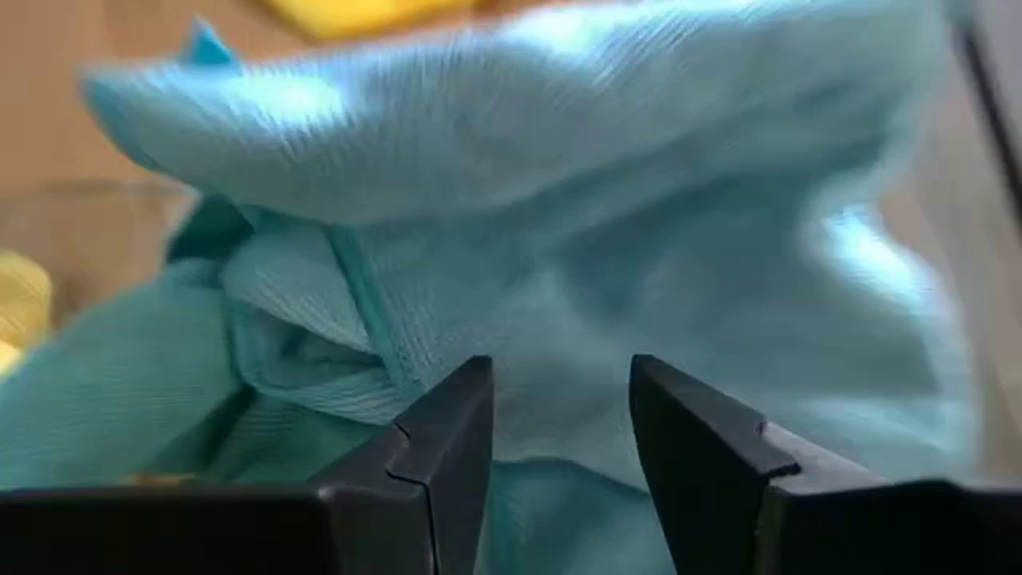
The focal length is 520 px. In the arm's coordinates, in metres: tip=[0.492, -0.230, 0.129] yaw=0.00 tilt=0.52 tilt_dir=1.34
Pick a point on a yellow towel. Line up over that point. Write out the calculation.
Yellow towel: pixel (26, 289)
Going straight down, the gripper lands at: (506, 371)
Offset right in the picture ≈ -0.181 m
Offset up in the picture ≈ 0.028 m
Picture right, in the arm's axes = (cos(yaw), sin(yaw)) = (cos(0.00), sin(0.00)) = (1.000, 0.000)
Picture up, in the arm's axes = (-sin(yaw), cos(yaw)) = (0.000, 1.000)
Move = offset right × picture right + offset up × picture up = -0.181 × (1.000, 0.000) + 0.028 × (0.000, 1.000) = (-0.181, 0.028) m
New position = tip + move = (0.492, -0.230) + (-0.181, 0.028) = (0.311, -0.202) m
Length of the move = √((-0.181)² + 0.028²) = 0.183 m
Lined up before the move (within 0.02 m)? 0.183 ≥ 0.02, so no
